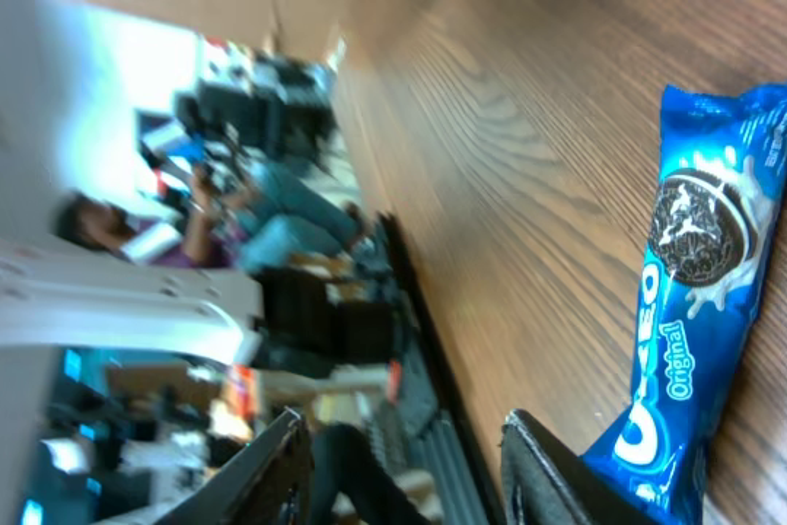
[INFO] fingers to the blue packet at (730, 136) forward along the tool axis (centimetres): 11.0
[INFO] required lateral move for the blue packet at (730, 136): right
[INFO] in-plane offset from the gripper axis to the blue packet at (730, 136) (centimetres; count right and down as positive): (12.3, -4.0)
